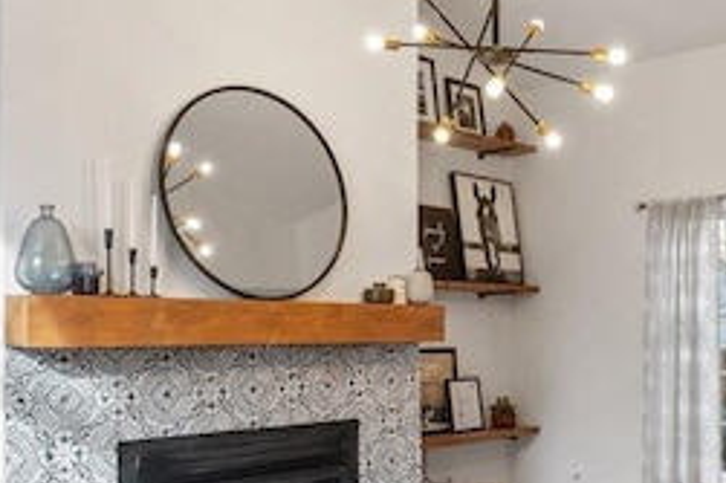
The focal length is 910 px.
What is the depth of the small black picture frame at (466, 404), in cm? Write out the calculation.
Opposite edges: (464, 377), (469, 431)
Real size ≈ 35.1 cm
Apparent size = √((469 - 464)² + (431 - 377)²) = 54 px
Distance from the camera = focal length · real size / apparent size = 910 · 35.1 / 54 = 591.5 cm
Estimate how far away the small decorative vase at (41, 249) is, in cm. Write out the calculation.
Opposite edges: (44, 204), (44, 295)
Real size ≈ 30.7 cm
Apparent size = 295 - 204 = 91 px
Distance from the camera = focal length · real size / apparent size = 910 · 30.7 / 91 = 307.0 cm
